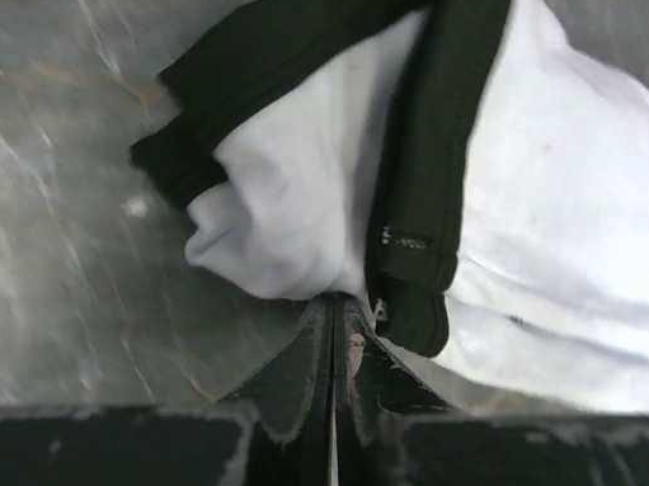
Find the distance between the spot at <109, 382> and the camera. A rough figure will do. Somewhere near 13 cm.
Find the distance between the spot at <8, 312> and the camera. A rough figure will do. Somewhere near 13 cm.
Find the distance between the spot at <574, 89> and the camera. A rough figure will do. Somewhere near 15 cm.
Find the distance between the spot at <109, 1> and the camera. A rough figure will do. Somewhere near 12 cm.
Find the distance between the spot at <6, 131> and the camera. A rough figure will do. Somewhere near 12 cm.
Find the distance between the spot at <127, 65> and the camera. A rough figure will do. Somewhere near 13 cm.
